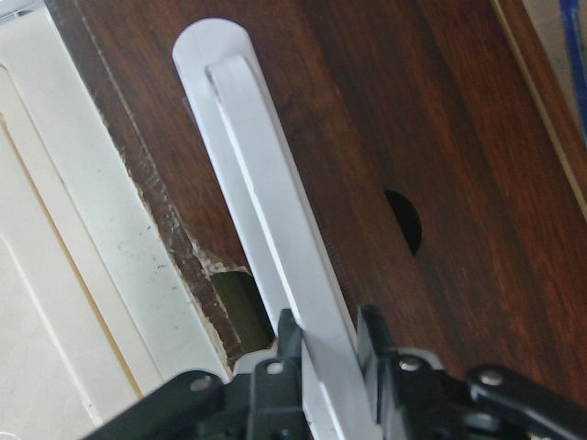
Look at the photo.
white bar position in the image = (275, 229)
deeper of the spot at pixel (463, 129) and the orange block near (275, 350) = No orange block in view.
